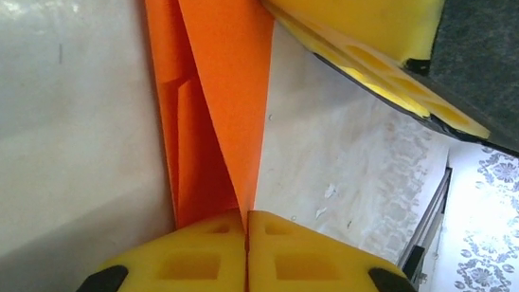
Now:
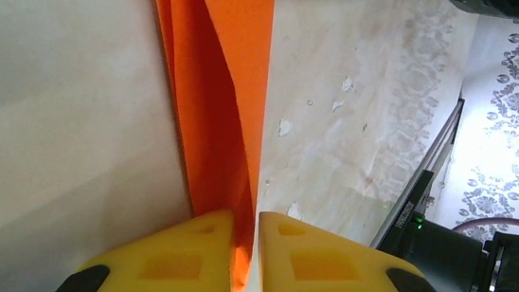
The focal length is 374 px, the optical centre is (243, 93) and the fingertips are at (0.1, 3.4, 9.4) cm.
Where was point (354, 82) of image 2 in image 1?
[336, 187]
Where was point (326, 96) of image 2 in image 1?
[309, 207]
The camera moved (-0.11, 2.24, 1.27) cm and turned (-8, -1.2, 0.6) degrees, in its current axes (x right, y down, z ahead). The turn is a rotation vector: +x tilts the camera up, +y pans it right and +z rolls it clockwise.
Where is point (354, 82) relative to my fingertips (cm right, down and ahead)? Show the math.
Match in image 1: (336, 187)
Lens distortion: small
With the camera's turn undone = (336, 187) rotated by (8, 1.2, -0.6) degrees = (343, 132)
Parallax in y = 132 - 82 = 50 px
Pixels from centre = 132 - 93 = 39 px
Depth = (focal length * move down - pixels from centre * move ahead) / parallax = (374 * 2.24 - 39 * 1.27) / 50 = (837.76 - 49.53) / 50 = 788.23 / 50 = 15.8 cm
Right of the camera = (x - centre x) * depth / focal length = (354 - 243) * 15.8 / 374 = 4.7 cm
Down from the camera = (y - centre y) * depth / focal length = (82 - 93) * 15.8 / 374 = -0.5 cm
From the fingertips = (right, down, depth) - fingertips = (4.7, -0.5, 15.8) - (0.1, 3.4, 9.4) = (4.6, -3.9, 6.4) cm
Between the fingers? no
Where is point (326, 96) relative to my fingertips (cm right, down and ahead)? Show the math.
Match in image 1: (309, 207)
Lens distortion: small
With the camera's turn undone = (309, 207) rotated by (8, 1.2, -0.6) degrees = (316, 152)
Parallax in y = 152 - 96 = 56 px
Pixels from centre = 152 - 93 = 59 px
Depth = (focal length * move down - pixels from centre * move ahead) / parallax = (374 * 2.24 - 59 * 1.27) / 56 = (837.76 - 74.93) / 56 = 762.83 / 56 = 13.6 cm
Right of the camera = (x - centre x) * depth / focal length = (326 - 243) * 13.6 / 374 = 3.0 cm
Down from the camera = (y - centre y) * depth / focal length = (96 - 93) * 13.6 / 374 = 0.1 cm
From the fingertips = (right, down, depth) - fingertips = (3.0, 0.1, 13.6) - (0.1, 3.4, 9.4) = (2.9, -3.3, 4.2) cm
Between the fingers? no
